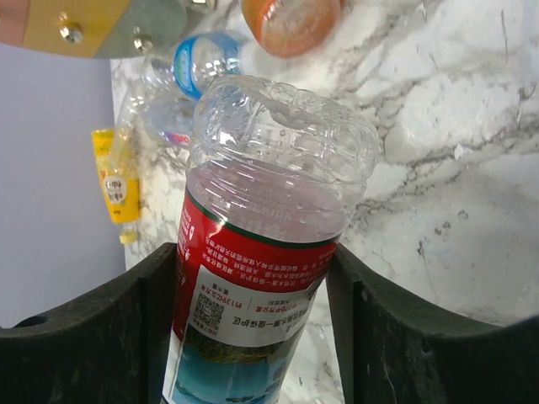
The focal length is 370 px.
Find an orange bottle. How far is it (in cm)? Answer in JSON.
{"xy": [291, 24], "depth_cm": 24.8}
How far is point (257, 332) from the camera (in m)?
0.123
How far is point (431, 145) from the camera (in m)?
0.224
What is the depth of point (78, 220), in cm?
78.6
